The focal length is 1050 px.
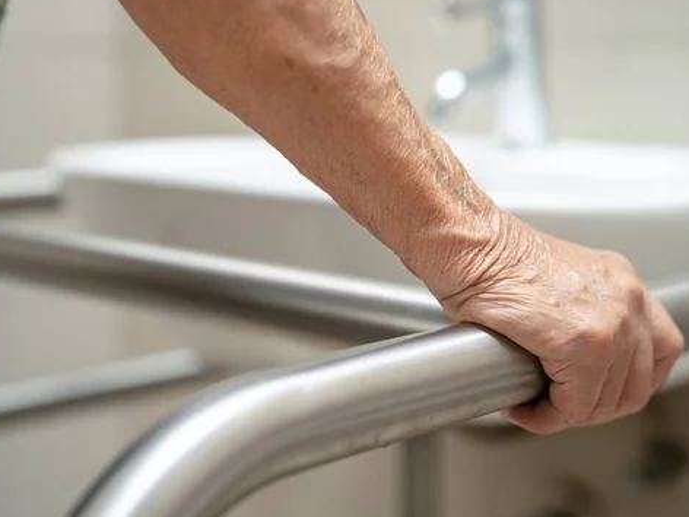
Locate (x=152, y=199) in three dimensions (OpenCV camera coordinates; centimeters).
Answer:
(-15, -5, 84)

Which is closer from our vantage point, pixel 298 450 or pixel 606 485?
pixel 298 450

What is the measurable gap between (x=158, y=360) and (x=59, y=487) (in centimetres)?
47

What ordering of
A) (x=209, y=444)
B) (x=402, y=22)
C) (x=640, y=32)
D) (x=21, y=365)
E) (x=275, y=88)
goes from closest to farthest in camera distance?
(x=209, y=444) → (x=275, y=88) → (x=640, y=32) → (x=402, y=22) → (x=21, y=365)

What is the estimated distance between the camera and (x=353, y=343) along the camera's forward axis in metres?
0.50

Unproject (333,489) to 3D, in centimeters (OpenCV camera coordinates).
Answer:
(-1, 27, 124)

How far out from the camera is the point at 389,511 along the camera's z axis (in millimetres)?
1209

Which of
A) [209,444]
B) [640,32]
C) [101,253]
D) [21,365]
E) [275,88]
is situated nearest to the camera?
[209,444]

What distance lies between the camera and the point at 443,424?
1.16ft

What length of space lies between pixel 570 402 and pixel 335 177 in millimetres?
125

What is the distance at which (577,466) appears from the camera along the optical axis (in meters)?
1.04

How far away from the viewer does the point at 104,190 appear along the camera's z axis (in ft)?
2.87

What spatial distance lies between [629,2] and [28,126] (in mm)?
762

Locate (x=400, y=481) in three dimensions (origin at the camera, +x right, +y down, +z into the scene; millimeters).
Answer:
(59, 235, 1113)

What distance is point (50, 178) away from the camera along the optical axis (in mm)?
955

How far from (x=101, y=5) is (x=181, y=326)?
0.60 m

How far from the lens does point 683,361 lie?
744mm

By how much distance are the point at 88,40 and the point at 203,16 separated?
1.08 m

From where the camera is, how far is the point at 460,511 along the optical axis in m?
1.13

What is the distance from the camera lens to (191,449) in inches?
11.2

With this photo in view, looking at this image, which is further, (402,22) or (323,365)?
(402,22)

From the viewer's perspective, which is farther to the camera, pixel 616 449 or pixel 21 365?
pixel 21 365

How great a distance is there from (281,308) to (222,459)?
0.23 metres
